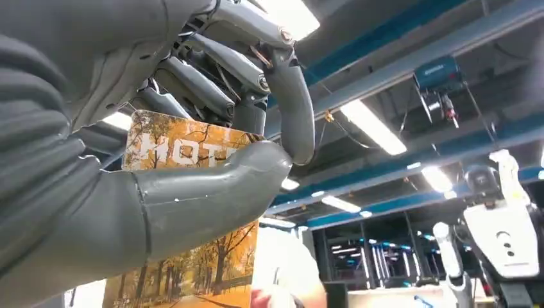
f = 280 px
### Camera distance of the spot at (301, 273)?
68.9 centimeters

